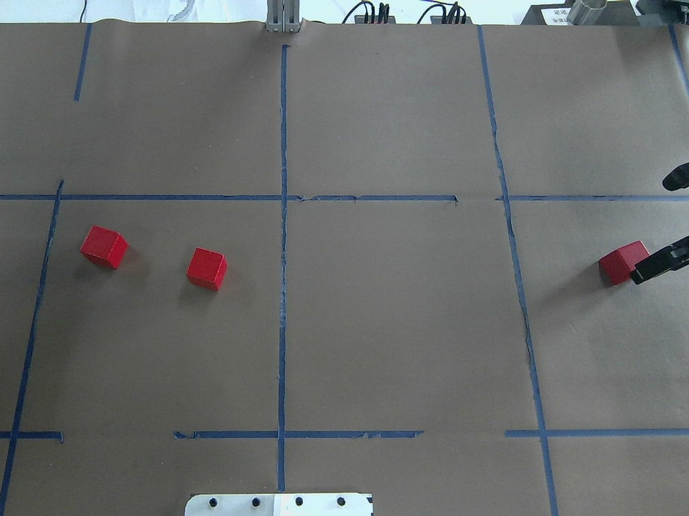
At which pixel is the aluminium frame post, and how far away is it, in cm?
(283, 16), 99.3 cm
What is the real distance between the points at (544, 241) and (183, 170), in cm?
65.2
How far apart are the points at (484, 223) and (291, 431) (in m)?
0.485
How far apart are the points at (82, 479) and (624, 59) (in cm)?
125.3
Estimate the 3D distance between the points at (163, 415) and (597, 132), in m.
0.924
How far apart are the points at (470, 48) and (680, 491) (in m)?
0.847
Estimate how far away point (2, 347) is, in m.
0.796
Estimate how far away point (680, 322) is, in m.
0.824
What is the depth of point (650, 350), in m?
0.804
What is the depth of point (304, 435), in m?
0.759
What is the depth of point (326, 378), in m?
0.788
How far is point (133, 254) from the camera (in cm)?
85.9
